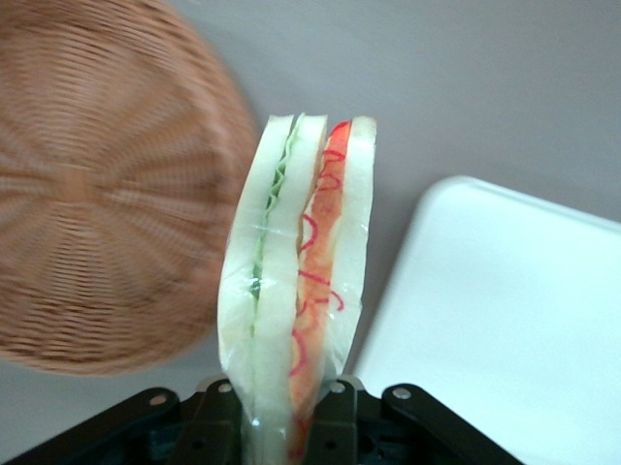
the sandwich at 296,291 camera depth - 124 mm.
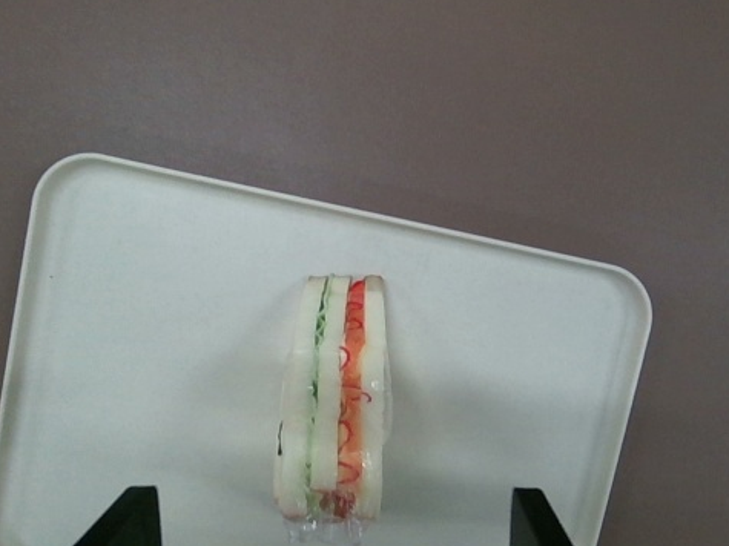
the tray at 502,313 camera depth - 372 mm.
